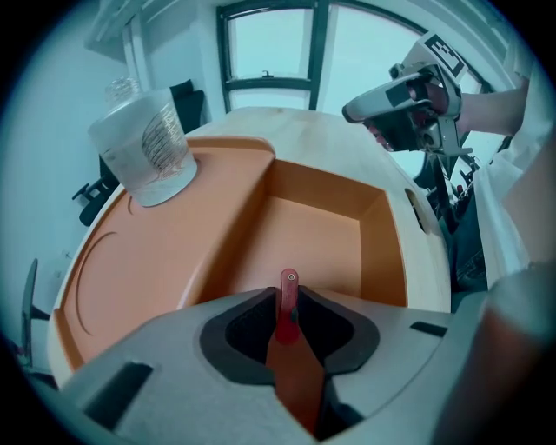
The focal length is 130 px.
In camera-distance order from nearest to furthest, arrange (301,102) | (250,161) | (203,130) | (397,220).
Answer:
(250,161)
(397,220)
(203,130)
(301,102)

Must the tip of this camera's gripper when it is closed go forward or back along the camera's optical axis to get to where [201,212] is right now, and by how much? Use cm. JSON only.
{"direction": "back", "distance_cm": 3.2}

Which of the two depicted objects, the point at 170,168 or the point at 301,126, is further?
the point at 301,126

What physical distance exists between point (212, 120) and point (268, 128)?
113.1 cm

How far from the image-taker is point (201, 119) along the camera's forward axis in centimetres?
88.2

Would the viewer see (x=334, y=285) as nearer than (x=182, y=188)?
No

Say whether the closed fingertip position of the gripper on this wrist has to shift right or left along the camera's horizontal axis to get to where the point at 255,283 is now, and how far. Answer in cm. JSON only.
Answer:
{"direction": "left", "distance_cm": 3.0}

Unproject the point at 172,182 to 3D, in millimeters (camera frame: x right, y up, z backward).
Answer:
(-78, 28, -77)

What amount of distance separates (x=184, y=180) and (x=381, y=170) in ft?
1.219

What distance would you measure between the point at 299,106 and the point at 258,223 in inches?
56.61

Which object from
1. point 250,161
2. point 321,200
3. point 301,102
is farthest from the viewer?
point 301,102

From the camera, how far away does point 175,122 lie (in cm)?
6.8

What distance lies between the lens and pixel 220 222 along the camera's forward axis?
0.242 ft

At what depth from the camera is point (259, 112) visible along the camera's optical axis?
0.518 m

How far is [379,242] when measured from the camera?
0.108 metres

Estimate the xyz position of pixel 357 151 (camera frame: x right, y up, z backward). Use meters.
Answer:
(0.209, 0.193, -0.303)

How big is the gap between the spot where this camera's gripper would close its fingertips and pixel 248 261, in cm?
4.3

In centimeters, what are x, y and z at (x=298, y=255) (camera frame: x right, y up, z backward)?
(1.8, -3.3, -12.7)

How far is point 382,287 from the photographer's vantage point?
0.283 ft

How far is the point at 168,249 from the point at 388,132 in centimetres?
23.5

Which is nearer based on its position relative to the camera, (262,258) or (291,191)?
(262,258)

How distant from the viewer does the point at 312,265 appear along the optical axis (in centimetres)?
12.2

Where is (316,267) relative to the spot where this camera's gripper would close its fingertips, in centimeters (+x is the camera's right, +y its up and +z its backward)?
(2.7, 1.0, -1.2)

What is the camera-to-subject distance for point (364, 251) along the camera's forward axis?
0.420 feet

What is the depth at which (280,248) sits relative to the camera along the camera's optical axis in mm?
130

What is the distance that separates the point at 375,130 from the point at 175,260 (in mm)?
242

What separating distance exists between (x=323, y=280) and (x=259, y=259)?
0.065m
